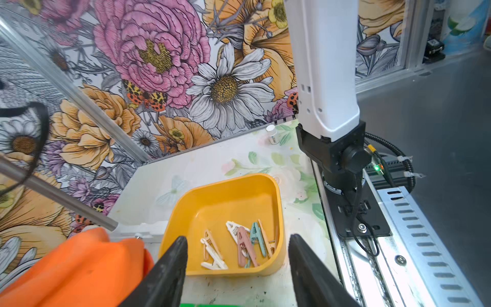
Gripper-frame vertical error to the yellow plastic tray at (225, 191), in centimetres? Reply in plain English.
The up/down offset of the yellow plastic tray at (225, 191) from the tool axis, in gripper coordinates, is 17.5 cm down.
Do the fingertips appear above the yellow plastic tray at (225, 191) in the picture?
No.
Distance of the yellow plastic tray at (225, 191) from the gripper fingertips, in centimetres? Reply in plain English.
30.8 cm.
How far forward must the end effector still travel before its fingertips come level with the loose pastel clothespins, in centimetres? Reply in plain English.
Estimated 14.6 cm.
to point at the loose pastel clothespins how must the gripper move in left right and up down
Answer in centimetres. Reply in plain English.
0.6 cm right and 20.9 cm down in the gripper's own frame.
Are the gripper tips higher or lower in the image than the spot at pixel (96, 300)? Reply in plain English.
The gripper tips are higher in the image.
